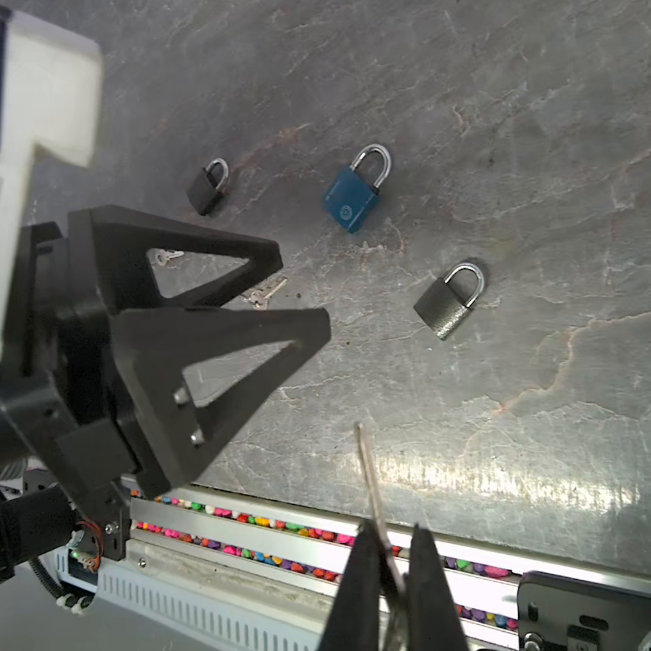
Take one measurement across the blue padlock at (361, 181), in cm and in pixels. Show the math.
Real size ~ 6.4 cm
Edges: (335, 219), (385, 148)
Apparent size = sqrt((385 - 335)**2 + (219 - 148)**2) = 87 px
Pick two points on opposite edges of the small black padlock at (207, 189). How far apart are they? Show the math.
Real size ~ 5.0 cm
Edges: (195, 208), (225, 162)
Apparent size = sqrt((225 - 195)**2 + (208 - 162)**2) = 55 px
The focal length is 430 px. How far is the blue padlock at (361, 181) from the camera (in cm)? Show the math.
Depth = focal length * real size / apparent size = 430 * 6.4 / 87 = 31.6 cm
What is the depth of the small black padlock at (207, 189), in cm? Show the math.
Depth = focal length * real size / apparent size = 430 * 5.0 / 55 = 39.1 cm
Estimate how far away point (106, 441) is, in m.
0.138
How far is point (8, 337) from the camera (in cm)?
13.3
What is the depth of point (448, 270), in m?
0.307
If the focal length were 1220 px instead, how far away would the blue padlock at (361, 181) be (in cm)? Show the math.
Depth = focal length * real size / apparent size = 1220 * 6.4 / 87 = 89.7 cm
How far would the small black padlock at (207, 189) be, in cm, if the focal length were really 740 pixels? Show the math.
Depth = focal length * real size / apparent size = 740 * 5.0 / 55 = 67.3 cm
